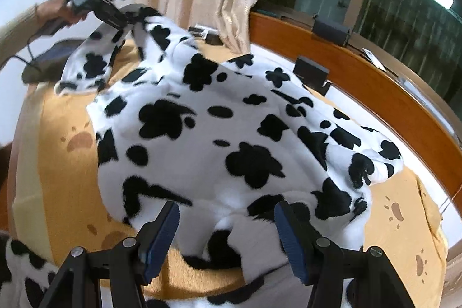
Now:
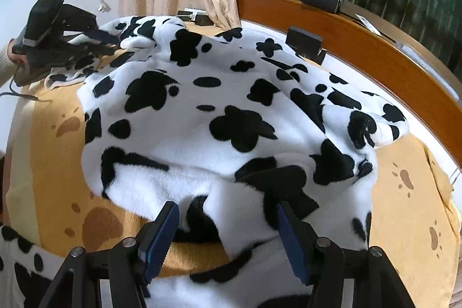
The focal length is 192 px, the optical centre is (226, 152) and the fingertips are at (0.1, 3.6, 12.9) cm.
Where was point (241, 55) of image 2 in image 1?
[254, 88]
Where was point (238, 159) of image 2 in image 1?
[251, 195]
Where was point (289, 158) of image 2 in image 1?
[295, 196]
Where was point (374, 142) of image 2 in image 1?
[370, 181]
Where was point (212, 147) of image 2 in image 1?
[227, 182]
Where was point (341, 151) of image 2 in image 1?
[340, 189]
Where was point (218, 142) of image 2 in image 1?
[233, 177]
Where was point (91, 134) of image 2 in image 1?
[106, 155]
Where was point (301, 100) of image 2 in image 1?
[307, 138]
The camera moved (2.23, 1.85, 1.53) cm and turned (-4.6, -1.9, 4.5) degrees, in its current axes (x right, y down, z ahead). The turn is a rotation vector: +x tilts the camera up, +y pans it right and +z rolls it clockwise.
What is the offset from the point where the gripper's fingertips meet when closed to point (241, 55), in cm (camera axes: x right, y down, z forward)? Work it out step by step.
Same point in image 1: (254, 88)
Lens distortion: too large to triangulate
Depth: about 25.9 cm
Right of the camera: about 2.2 cm
Down from the camera: about -14.4 cm
From the fingertips = (right, down, depth) - fingertips = (2.2, -14.4, 25.9) - (0.1, 3.6, 12.9) = (2.1, -18.0, 13.0) cm
Between the fingers? no
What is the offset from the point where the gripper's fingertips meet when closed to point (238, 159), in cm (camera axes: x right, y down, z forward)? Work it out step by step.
Same point in image 1: (251, 195)
Lens distortion: small
With the camera's turn undone = (251, 195) rotated by (4.6, 1.9, -4.5) degrees = (260, 177)
Shift in x = 260 - 238 = 22 px
Pixels from centre = 260 - 226 = 34 px
Depth = (focal length * move right - pixels from centre * move ahead) / shift = (192 * 2.23 - 34 * 1.53) / 22 = (428.16 - 52.02) / 22 = 376.14 / 22 = 17.1 cm
Right of the camera = (x - centre x) * depth / focal length = (238 - 226) * 17.1 / 192 = 1.1 cm
Down from the camera = (y - centre y) * depth / focal length = (159 - 152) * 17.1 / 192 = 0.6 cm
From the fingertips = (right, down, depth) - fingertips = (1.1, 0.6, 17.1) - (0.1, 3.6, 12.9) = (1.0, -3.0, 4.2) cm
Between the fingers? no
